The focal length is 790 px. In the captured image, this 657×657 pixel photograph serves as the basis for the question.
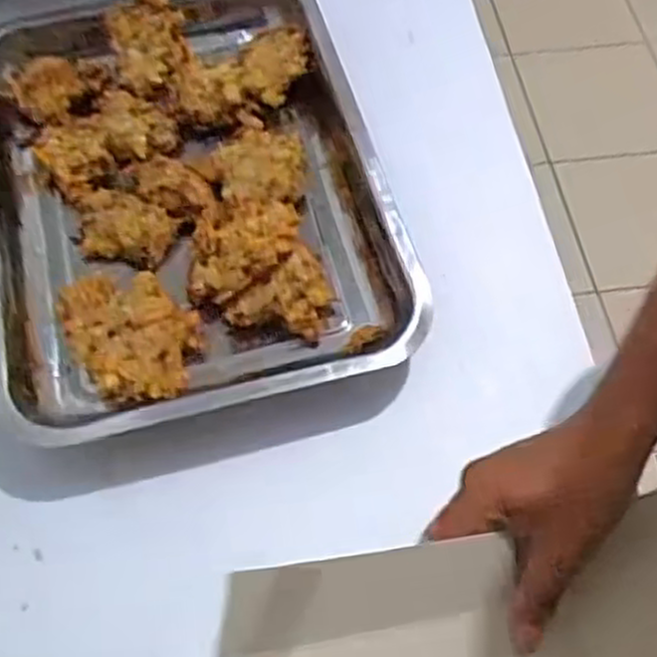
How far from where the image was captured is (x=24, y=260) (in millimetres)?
520

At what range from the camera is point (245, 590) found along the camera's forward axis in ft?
1.112

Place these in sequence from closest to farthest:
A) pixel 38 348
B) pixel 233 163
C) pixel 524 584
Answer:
pixel 524 584 < pixel 38 348 < pixel 233 163

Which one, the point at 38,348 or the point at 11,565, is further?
the point at 38,348

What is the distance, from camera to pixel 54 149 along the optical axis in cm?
54.6

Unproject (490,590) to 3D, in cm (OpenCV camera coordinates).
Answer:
(8.1, 13.1, 39.0)

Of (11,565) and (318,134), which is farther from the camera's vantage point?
(318,134)

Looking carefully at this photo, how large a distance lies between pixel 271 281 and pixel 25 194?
19.3 cm

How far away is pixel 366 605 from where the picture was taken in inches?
14.56

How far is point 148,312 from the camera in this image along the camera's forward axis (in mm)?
490

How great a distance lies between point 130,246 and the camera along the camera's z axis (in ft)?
1.699

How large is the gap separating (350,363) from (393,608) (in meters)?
0.139

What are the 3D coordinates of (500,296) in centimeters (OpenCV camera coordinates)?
(20.4, -3.8, 94.4)

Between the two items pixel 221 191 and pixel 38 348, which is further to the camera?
pixel 221 191

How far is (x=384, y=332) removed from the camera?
0.495m

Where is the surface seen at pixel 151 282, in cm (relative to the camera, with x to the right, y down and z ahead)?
(-11.1, -2.9, 50.2)

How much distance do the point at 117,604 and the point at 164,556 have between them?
0.158 ft

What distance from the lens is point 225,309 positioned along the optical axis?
0.493 meters

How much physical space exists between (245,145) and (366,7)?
0.294 metres

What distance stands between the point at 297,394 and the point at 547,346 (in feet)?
1.950

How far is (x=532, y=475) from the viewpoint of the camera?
0.380 meters

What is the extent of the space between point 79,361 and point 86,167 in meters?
0.142

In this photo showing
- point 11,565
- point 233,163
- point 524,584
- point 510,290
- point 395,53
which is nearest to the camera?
point 524,584
